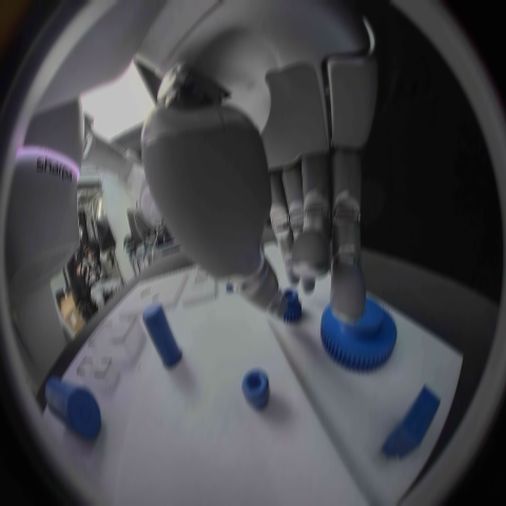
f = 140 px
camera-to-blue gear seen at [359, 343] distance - 0.072 m
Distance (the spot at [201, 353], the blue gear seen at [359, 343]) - 0.112 m
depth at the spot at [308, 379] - 0.073 m
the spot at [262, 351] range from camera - 0.088 m
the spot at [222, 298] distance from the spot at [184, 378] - 0.110 m
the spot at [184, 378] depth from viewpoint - 0.074 m
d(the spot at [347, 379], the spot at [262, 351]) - 0.058 m
